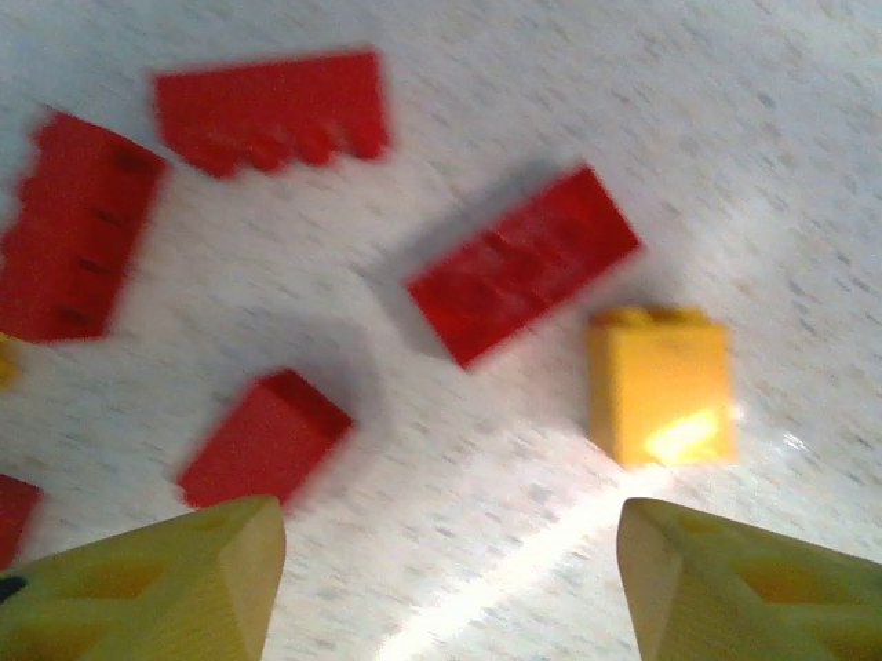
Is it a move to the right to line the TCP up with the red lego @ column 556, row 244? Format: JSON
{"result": true}
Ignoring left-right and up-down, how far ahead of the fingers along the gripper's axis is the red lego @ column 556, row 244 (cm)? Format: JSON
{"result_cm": 8.2}
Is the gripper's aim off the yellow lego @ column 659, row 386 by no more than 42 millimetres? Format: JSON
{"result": false}
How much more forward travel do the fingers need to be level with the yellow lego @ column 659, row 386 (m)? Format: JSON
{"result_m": 0.056}
